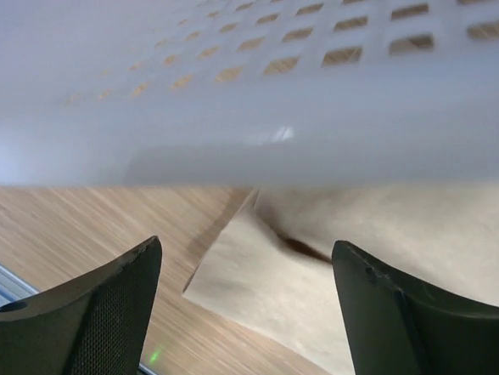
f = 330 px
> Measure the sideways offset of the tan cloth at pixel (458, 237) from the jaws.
Right 103 mm
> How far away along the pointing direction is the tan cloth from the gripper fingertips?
10 mm
